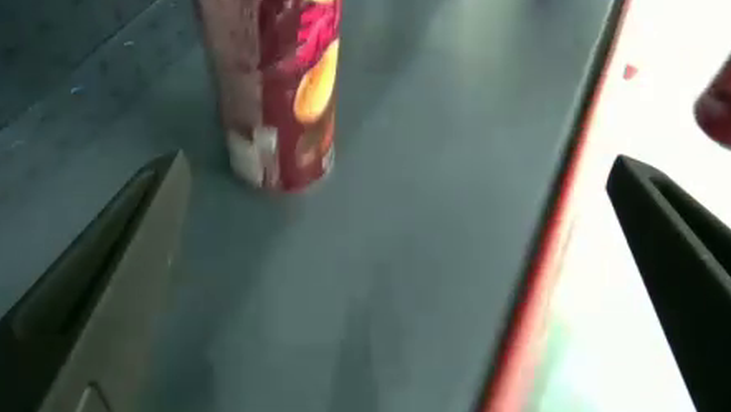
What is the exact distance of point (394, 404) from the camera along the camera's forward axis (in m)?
0.268

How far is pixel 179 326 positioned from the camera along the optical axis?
287 millimetres

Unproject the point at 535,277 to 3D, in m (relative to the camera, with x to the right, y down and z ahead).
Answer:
(0.097, 0.041, 0.312)

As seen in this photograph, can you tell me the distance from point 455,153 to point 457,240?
6.8 centimetres

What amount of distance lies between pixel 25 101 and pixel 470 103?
0.926 ft

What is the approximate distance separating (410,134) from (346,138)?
44 millimetres

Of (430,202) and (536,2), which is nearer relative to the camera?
(430,202)

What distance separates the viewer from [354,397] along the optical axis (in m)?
0.269

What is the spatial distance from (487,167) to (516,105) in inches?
2.57

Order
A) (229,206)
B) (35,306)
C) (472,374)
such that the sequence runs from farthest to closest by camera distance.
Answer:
(229,206), (472,374), (35,306)

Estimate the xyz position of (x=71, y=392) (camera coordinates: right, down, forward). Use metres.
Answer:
(-0.040, 0.025, 0.074)

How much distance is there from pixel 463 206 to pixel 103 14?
0.827 ft

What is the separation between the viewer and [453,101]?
15.31 inches

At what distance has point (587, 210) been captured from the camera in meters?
0.363

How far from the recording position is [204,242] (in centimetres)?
31.6

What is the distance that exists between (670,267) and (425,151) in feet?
0.869

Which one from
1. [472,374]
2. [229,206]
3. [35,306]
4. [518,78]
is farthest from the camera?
[518,78]

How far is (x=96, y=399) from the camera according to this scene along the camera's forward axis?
8.1 cm

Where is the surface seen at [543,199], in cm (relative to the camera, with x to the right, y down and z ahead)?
(11.2, -0.4, 34.1)

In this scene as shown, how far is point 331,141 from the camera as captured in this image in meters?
0.334

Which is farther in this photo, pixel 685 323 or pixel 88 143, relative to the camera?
pixel 88 143

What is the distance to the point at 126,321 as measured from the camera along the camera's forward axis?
0.298 feet
